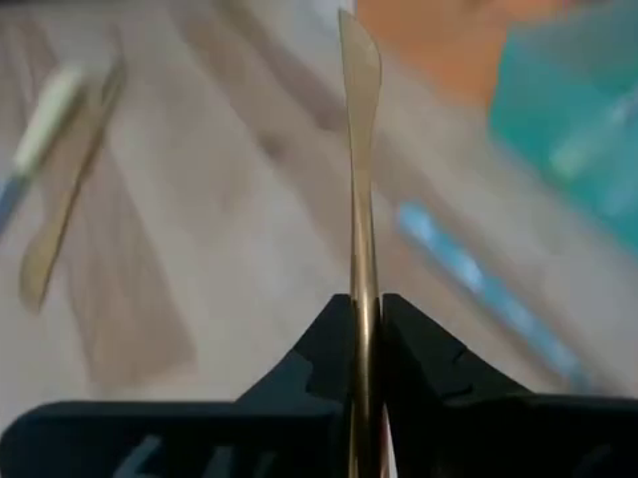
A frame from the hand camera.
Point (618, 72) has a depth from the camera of 386 mm.
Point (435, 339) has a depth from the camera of 80 mm.
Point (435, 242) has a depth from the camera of 262 mm.
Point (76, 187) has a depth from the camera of 262 mm.
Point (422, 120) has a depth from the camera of 340 mm.
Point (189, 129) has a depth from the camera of 304 mm.
